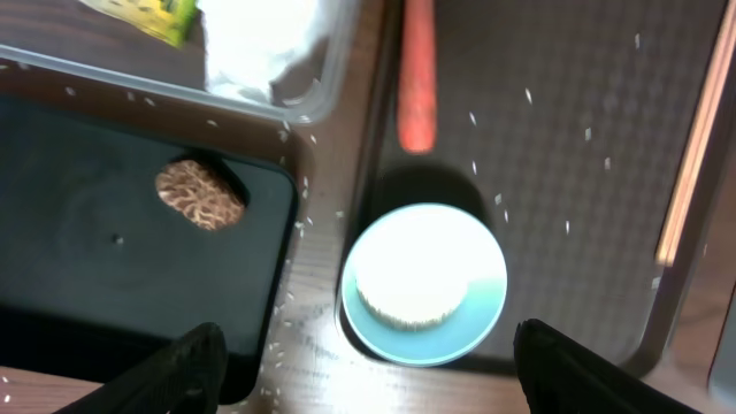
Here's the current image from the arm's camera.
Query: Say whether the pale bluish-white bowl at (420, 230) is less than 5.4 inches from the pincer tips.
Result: No
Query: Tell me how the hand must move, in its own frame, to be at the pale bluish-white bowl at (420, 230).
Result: Right by 1.5 inches; down by 2.8 inches; forward by 7.2 inches
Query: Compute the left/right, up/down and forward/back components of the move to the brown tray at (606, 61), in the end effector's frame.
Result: Right by 7.5 inches; up by 1.8 inches; forward by 9.8 inches
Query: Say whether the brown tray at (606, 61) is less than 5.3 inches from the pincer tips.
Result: No
